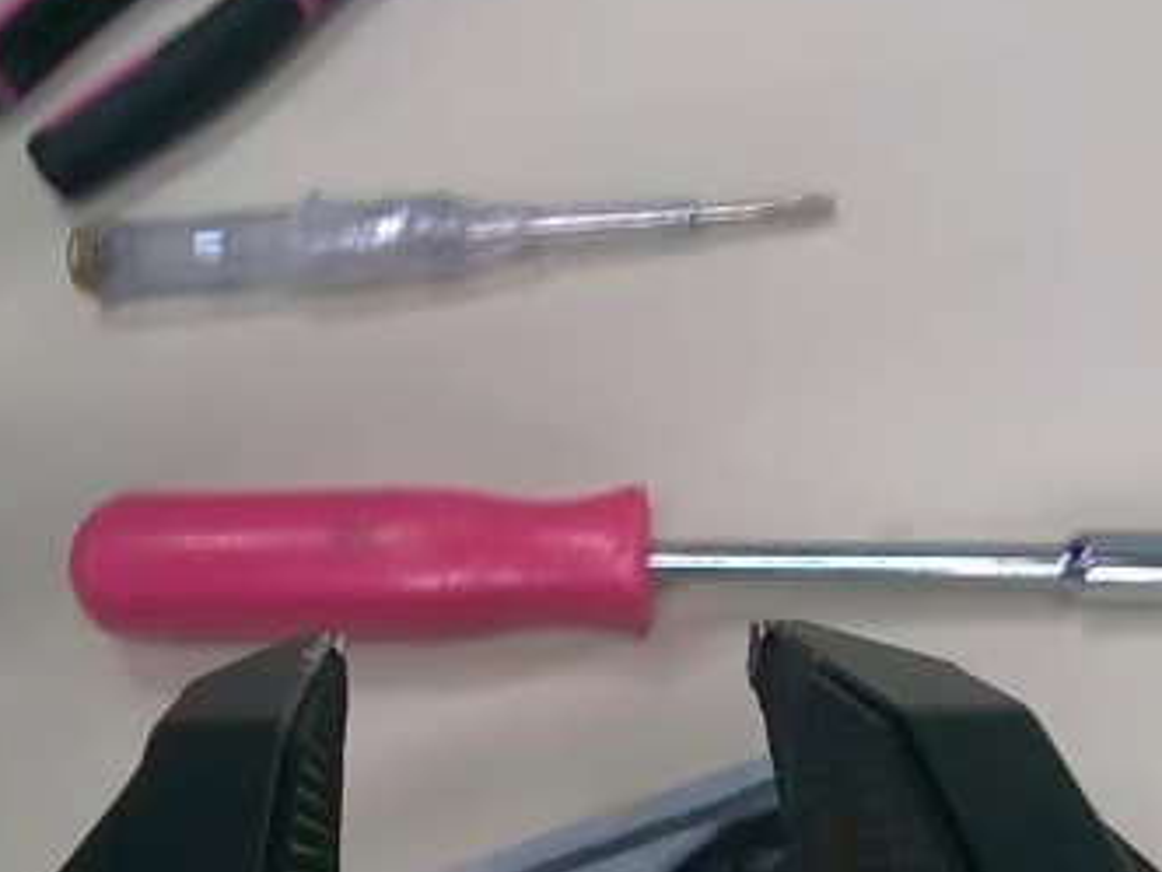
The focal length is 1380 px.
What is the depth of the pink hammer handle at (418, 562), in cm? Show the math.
Actual size ≈ 8.8 cm
Edge pixels: (71, 566), (645, 561)
Apparent size = sqrt((645 - 71)^2 + (566 - 561)^2) = 574 px
Distance from the camera = focal length * actual size / apparent size = 1380 * 8.8 / 574 = 21.2 cm
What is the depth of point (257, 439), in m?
0.24
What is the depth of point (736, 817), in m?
0.18
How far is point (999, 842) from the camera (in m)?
0.07
